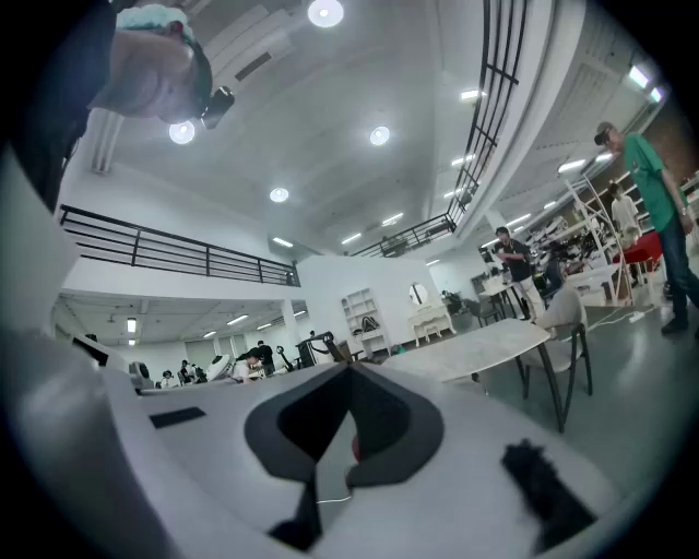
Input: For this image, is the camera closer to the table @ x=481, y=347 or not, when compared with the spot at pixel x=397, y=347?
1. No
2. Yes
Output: 2. Yes
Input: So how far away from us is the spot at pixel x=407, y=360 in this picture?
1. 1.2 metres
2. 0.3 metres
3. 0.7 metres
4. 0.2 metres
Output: 1. 1.2 metres
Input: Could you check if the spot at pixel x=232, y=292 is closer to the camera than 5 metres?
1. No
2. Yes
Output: 2. Yes
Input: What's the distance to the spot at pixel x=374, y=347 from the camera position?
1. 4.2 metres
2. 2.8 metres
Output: 1. 4.2 metres
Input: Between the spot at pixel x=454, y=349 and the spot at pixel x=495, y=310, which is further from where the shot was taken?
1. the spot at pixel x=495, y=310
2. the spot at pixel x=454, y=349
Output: 1. the spot at pixel x=495, y=310
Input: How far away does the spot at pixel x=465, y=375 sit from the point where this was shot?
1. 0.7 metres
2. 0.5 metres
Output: 1. 0.7 metres
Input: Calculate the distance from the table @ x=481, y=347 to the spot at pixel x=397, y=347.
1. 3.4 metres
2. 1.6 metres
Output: 1. 3.4 metres
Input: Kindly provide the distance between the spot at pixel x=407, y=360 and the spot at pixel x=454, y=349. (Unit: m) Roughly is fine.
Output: 0.4 metres.
